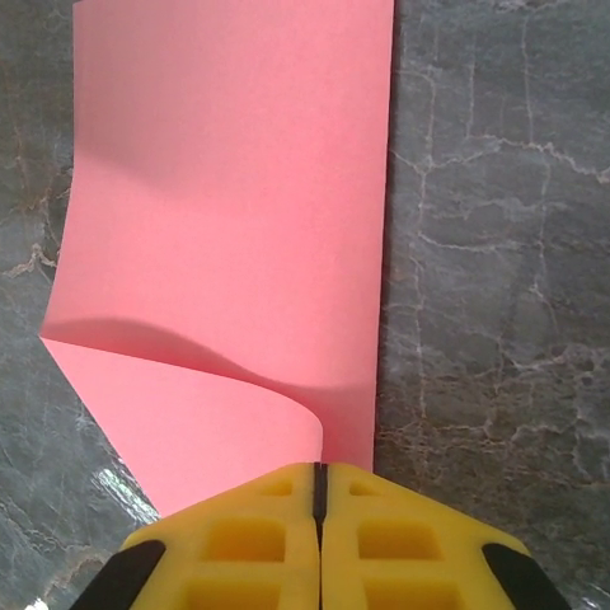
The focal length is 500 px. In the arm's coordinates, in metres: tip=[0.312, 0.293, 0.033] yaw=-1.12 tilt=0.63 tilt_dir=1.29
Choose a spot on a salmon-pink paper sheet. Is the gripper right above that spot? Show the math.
Salmon-pink paper sheet: at (210, 327)
Going straight down, the gripper lands at: (357, 463)
Gap right in the picture ~ -0.039 m
Gap up in the picture ~ 0.027 m
Picture right, in the arm's axes = (cos(yaw), sin(yaw)) = (cos(-1.12), sin(-1.12)) = (0.436, -0.900)
Picture up, in the arm's axes = (-sin(yaw), cos(yaw)) = (0.900, 0.436)
Move = gap right * picture right + gap up * picture up = -0.039 * (0.436, -0.900) + 0.027 * (0.900, 0.436) = (0.007, 0.047) m
New position = tip + move = (0.312, 0.293) + (0.007, 0.047) = (0.319, 0.340) m
Distance to move = sqrt(0.007**2 + 0.047**2) = 0.048 m
Lined up (within 0.02 m)? 0.048 >= 0.02, so no
